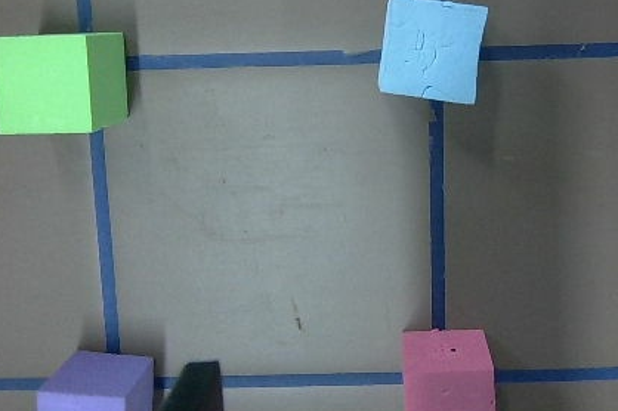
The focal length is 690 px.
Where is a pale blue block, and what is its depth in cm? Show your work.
Position in the image: (430, 36)
Endpoints: (425, 98), (438, 0)
Size in pixels = √((438 - 425)² + (98 - 0)²) = 99 px
Physical size ≈ 5.9 cm
Depth = focal length · physical size / size in pixels = 690 · 5.9 / 99 = 41.1 cm
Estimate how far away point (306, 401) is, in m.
0.511
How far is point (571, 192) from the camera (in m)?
0.486
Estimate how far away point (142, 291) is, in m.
0.500
